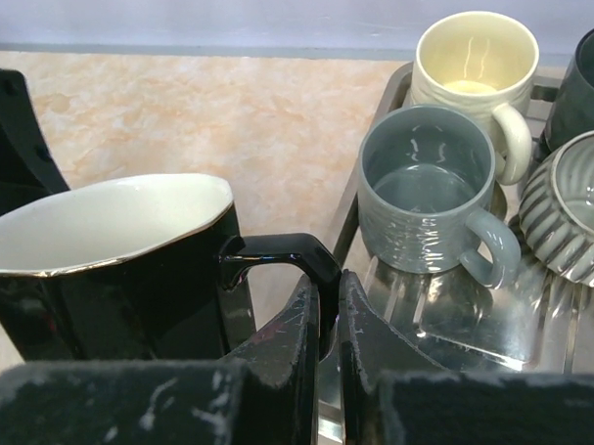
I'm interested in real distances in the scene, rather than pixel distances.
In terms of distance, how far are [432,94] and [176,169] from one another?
0.252 metres

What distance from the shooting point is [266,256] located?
135mm

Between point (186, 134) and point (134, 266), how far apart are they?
1.140ft

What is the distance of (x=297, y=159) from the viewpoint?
40.1 centimetres

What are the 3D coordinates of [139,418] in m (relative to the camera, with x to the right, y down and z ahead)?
(-0.012, 0.015, 0.033)

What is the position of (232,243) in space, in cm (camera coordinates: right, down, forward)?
(-2.0, 0.7, 14.0)

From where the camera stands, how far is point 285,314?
0.104 metres

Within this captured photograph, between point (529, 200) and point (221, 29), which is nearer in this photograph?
point (529, 200)

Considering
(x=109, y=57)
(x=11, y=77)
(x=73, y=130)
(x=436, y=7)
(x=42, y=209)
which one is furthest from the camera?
(x=109, y=57)

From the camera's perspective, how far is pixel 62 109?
1.659 feet

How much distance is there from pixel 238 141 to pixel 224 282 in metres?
0.304

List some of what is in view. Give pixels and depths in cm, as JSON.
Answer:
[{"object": "steel tray", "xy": [462, 329], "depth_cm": 29.7}, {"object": "glossy black faceted mug", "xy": [106, 270], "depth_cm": 11.8}]

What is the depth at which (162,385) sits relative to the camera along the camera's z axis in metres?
0.034

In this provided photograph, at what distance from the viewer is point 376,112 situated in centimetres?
40.1

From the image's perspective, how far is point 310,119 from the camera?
0.420 metres

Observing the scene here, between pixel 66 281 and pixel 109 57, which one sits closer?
pixel 66 281

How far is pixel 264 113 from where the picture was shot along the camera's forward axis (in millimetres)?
436

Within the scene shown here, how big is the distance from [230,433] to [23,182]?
21.7cm
